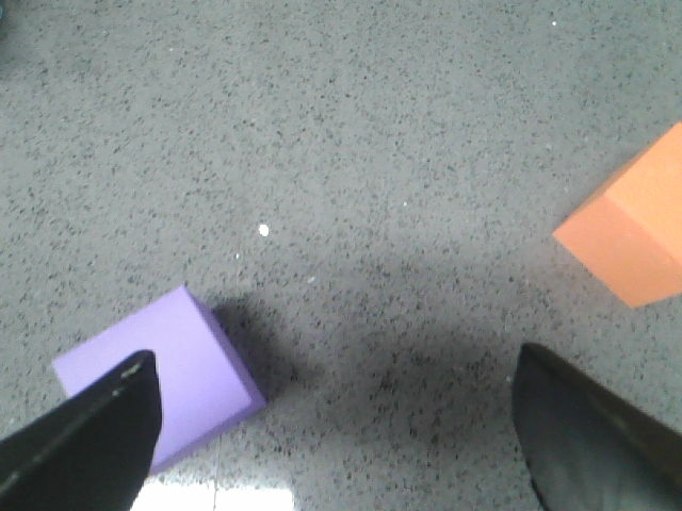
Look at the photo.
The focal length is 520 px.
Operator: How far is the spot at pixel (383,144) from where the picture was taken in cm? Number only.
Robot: 31.9
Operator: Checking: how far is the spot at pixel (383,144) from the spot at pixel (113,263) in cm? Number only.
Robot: 16.9
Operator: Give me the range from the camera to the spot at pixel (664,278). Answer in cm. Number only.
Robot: 25.5
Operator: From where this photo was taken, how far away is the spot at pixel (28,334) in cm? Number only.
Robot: 27.8
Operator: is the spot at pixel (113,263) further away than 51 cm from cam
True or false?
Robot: False.
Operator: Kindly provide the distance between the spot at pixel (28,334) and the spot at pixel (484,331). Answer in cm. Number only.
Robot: 24.3
